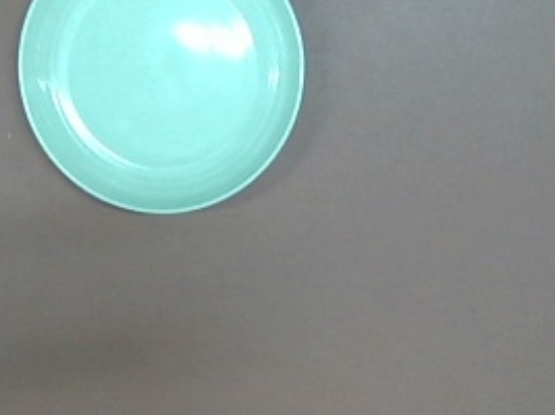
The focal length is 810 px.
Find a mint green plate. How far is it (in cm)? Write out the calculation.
Pixel: (163, 46)
Edges: (19, 66), (302, 66)
Span in pixels = 302 - 19 = 283 px
Physical span: about 19.7 cm
Distance from the camera = focal length * physical span / span in pixels = 810 * 19.7 / 283 = 56.4 cm
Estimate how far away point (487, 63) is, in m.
0.57
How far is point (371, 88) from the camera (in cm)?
57.8
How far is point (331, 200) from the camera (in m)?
0.60
